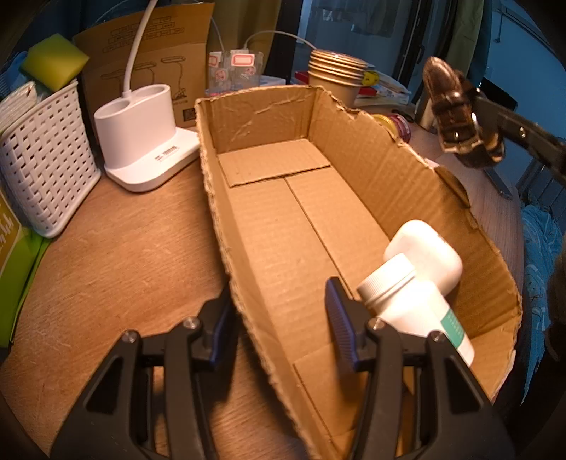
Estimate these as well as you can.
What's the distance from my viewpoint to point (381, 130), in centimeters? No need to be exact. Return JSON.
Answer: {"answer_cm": 14}
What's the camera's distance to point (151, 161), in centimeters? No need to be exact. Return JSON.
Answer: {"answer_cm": 18}
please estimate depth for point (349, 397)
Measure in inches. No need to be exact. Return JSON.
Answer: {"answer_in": 3}
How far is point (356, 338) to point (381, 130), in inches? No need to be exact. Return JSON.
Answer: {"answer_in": 6}
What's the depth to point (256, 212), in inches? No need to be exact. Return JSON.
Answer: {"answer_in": 6}
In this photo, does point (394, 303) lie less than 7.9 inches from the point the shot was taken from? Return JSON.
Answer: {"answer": true}
